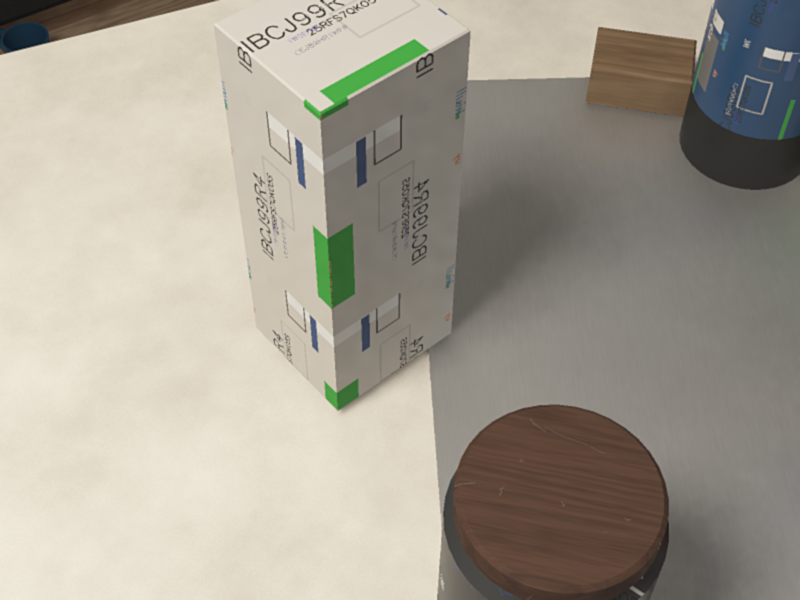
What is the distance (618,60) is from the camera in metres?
0.726

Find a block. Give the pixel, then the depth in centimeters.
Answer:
(641,71), 72.0 centimeters

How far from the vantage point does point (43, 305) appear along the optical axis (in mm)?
647

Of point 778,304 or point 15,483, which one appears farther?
point 778,304

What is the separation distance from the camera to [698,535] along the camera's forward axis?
22.11 inches

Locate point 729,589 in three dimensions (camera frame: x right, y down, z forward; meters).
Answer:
(0.148, 0.130, 0.545)

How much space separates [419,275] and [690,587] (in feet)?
0.615

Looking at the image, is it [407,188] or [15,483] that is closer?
[407,188]

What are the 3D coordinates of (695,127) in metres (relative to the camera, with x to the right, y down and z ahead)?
(0.169, -0.099, 0.695)

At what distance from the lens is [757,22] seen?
61.6cm

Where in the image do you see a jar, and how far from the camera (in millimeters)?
(554, 511), 422 millimeters

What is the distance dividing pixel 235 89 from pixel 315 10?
0.046 metres

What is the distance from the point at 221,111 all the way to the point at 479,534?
0.403m

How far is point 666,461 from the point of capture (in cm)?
58.6

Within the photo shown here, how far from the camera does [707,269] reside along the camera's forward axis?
0.662 metres

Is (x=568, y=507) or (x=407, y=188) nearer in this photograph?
(x=568, y=507)

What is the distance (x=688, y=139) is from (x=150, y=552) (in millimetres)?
382

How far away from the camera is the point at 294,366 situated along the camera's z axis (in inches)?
24.35

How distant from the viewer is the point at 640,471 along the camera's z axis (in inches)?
17.03
